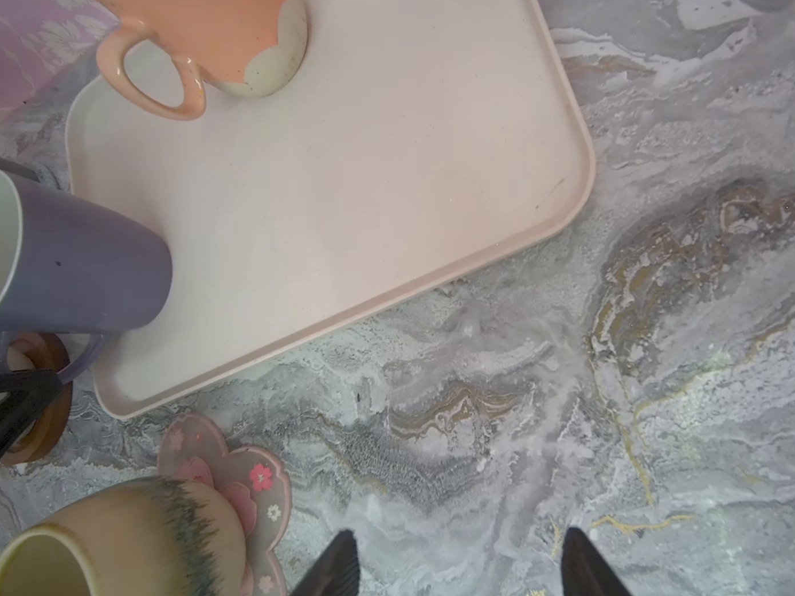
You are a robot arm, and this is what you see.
how far is the squat beige cup away from the gripper tips 7 inches
Which of the lavender mug and the tray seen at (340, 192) sits nearer to my fingertips? The tray
